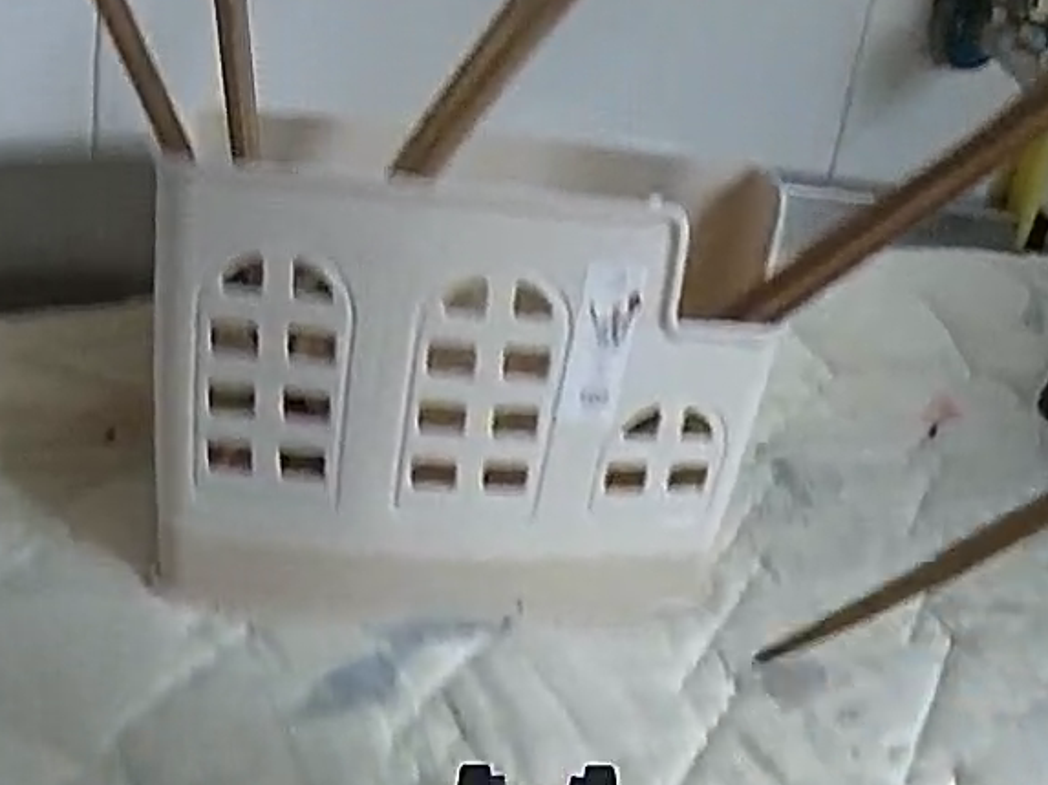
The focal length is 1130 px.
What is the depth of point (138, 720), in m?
0.298
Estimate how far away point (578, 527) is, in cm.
36.0
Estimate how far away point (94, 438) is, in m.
0.401
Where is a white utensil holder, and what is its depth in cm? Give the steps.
Position in the image: (456, 394)
Edges: (155, 380), (758, 412)
Span in pixels = √((758 - 155)² + (412 - 380)²) = 604 px
Actual span ≈ 18.6 cm
Depth = focal length × actual span / span in pixels = 1130 × 18.6 / 604 = 34.8 cm
